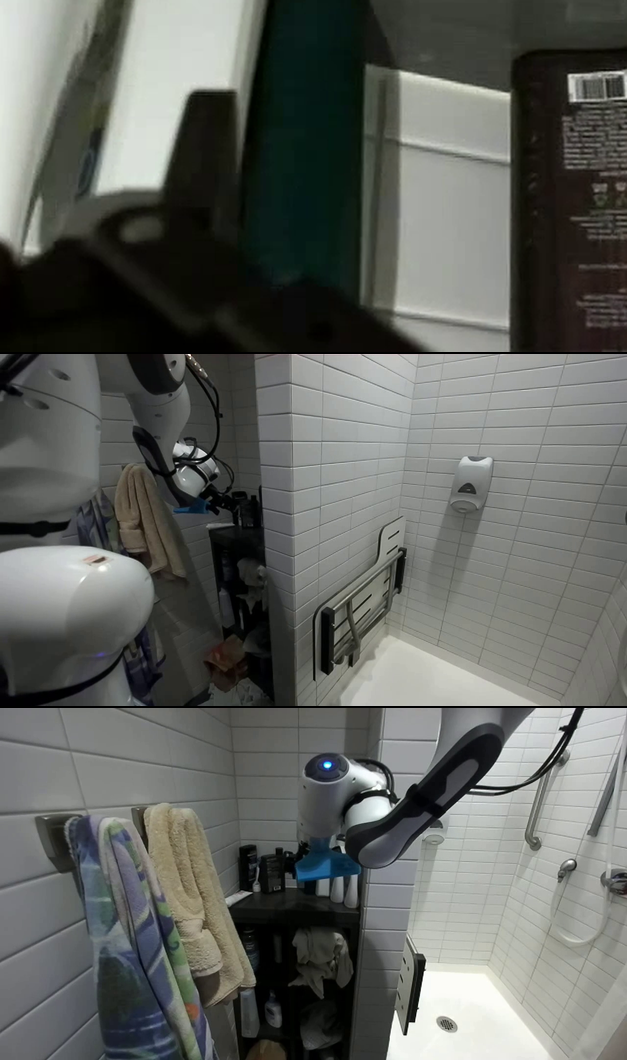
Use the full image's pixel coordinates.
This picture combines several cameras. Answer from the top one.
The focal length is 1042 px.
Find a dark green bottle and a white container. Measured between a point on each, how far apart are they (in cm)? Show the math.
Dark green bottle: pixel (307, 139), depth ≈ 35.6 cm
White container: pixel (180, 61), depth ≈ 34.0 cm
Difference in the image plane ≈ 5.0 cm
Depth difference = 35.6 − 34.0 = 1.6 cm
Distance = √(difference in the image plane² + depth difference²) = √(5.0² + 1.6²) = 5.2 cm
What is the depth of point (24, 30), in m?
0.28
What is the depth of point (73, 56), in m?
0.30
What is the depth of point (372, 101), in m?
0.45
